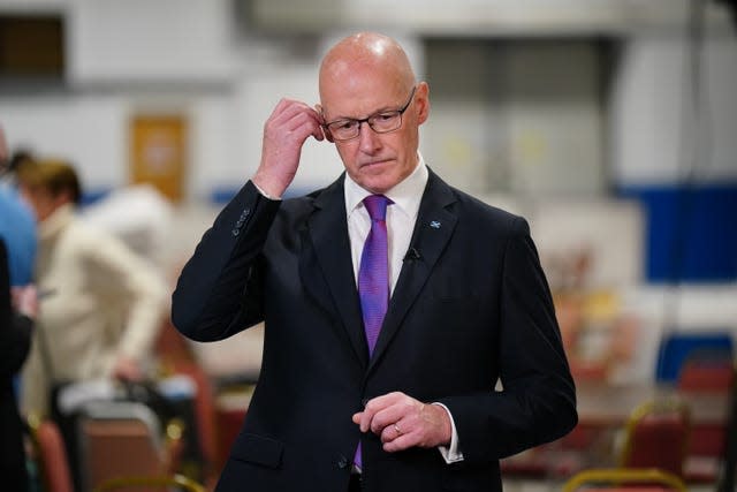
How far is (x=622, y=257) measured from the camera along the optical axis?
18.8 m

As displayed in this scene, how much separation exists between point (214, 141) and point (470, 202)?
1722 centimetres

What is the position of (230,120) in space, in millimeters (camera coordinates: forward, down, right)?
(21336, -1024, -1123)

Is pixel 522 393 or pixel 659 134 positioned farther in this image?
pixel 659 134

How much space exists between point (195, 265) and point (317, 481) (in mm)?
383

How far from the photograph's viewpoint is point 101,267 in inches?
382

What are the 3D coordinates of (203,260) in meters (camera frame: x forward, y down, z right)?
(4.03, 0.02, -0.25)

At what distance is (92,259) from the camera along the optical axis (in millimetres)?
9634

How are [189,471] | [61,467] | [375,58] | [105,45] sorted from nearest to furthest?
[375,58] < [61,467] < [189,471] < [105,45]

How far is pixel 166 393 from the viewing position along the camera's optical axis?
30.8ft

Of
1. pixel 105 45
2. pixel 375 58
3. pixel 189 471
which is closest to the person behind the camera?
pixel 375 58

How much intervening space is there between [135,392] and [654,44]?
13488 millimetres

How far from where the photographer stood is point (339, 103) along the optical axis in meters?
3.98

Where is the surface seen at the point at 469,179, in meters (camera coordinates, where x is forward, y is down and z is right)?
(23.02, -0.59, 0.89)

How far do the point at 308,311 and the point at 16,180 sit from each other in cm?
594

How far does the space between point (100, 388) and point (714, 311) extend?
1056 cm

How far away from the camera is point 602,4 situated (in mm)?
21983

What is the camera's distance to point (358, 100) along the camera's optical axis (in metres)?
3.96

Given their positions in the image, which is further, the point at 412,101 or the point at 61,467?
the point at 61,467

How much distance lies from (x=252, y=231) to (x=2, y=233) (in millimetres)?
2812

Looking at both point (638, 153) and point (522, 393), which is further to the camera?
point (638, 153)

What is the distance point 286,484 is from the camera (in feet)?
13.5

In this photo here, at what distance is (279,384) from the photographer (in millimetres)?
4121
